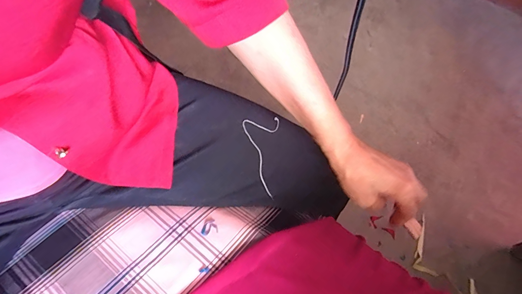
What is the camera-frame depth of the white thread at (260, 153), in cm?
42.2
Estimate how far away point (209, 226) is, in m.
0.399
